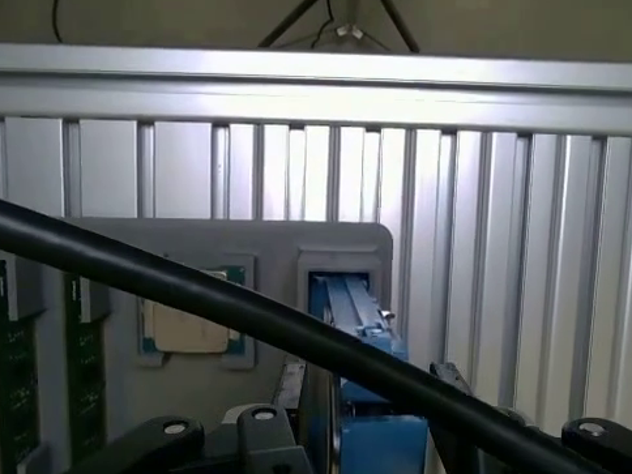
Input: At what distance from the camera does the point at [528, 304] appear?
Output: Maybe 276 millimeters.
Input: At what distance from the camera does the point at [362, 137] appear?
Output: Maybe 271 millimeters.
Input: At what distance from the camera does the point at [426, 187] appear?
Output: Maybe 272 millimeters.
